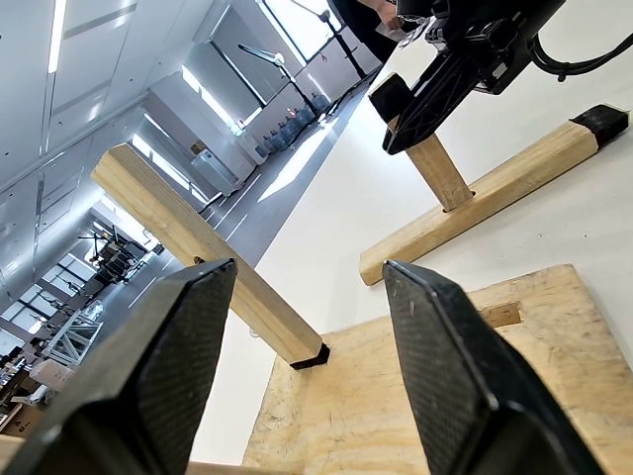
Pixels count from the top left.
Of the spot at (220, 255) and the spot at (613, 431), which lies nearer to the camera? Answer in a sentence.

The spot at (613, 431) is nearer.

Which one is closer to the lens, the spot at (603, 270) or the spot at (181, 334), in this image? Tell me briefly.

The spot at (181, 334), it seems.

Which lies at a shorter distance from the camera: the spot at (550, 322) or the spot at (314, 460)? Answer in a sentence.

The spot at (550, 322) is closer.

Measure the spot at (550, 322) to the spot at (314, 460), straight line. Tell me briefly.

roughly 15.7 centimetres

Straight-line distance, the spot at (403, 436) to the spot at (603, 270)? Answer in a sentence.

They're about 15.0 centimetres apart.

